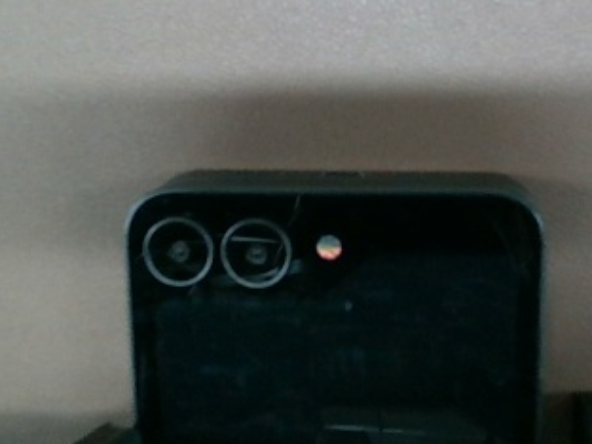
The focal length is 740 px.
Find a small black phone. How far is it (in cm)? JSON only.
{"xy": [338, 388], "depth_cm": 12.4}
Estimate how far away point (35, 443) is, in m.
0.144
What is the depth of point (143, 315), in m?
0.124
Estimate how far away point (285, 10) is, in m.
0.130
